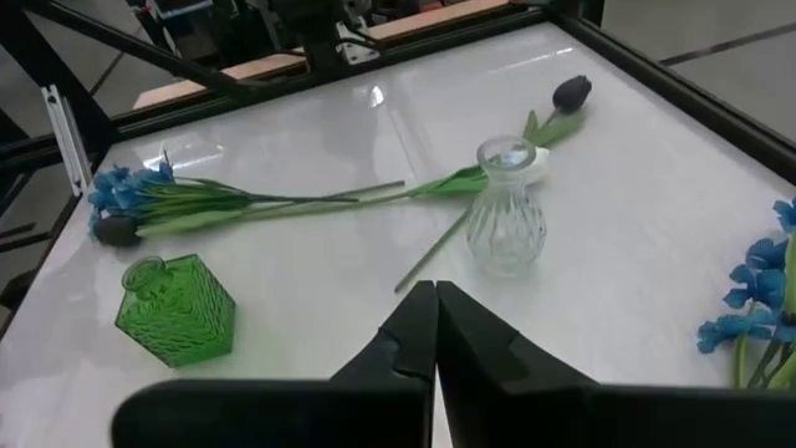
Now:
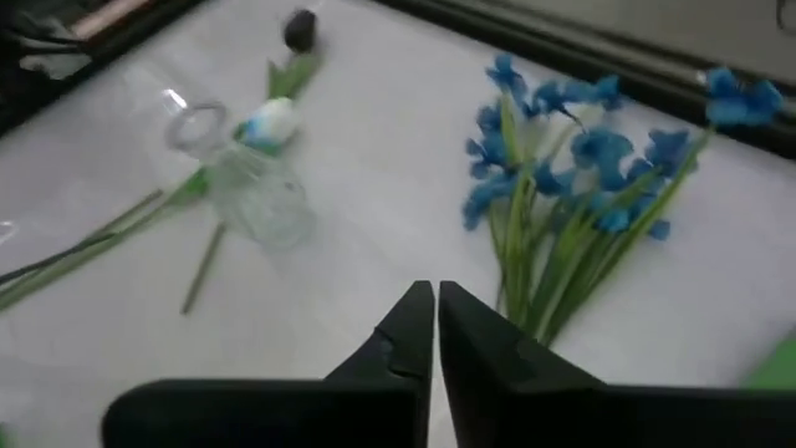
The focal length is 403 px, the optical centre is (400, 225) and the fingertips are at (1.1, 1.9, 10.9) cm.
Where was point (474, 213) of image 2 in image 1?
[715, 339]
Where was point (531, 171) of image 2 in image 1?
out of view
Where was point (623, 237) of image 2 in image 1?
out of view
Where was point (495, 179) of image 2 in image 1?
[760, 319]
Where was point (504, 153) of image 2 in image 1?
[781, 296]
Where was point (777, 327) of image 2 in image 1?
out of view
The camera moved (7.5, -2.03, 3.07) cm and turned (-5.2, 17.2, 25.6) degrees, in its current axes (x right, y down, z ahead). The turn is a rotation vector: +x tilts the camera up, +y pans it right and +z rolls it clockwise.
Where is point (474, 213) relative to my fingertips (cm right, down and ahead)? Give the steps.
In image 1: (715, 339)
Lens distortion: small
Without the rotation = (715, 339) rotated by (5.2, -17.2, -25.6) degrees = (562, 188)
Shift in x = 562 - 474 = 88 px
Pixels from centre = 562 - 400 = 162 px
Depth = (focal length · move right - pixels from centre · move ahead) / shift = (403 · 7.5 - 162 · 3.07) / 88 = (3022.5 - 497.34) / 88 = 2525.16 / 88 = 28.7 cm
Right of the camera = (x - centre x) · depth / focal length = (474 - 400) · 28.7 / 403 = 5.3 cm
Down from the camera = (y - centre y) · depth / focal length = (213 - 225) · 28.7 / 403 = -0.9 cm
Offset = (right, down, depth) - fingertips = (5.3, -0.9, 28.7) - (1.1, 1.9, 10.9) = (4.2, -2.8, 17.8) cm
Between the fingers? no
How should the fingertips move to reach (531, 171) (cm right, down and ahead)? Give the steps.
In image 1: out of view, so can't triangulate
Estimated depth ≈ 25.4 cm
Right of the camera = (x - centre x) · depth / focal length = (531 - 400) · 25.4 / 403 = 8.3 cm
Down from the camera = (y - centre y) · depth / focal length = (171 - 225) · 25.4 / 403 = -3.4 cm
Offset = (right, down, depth) - fingertips = (8.3, -3.4, 25.4) - (1.1, 1.9, 10.9) = (7.2, -5.3, 14.5) cm
Between the fingers? no
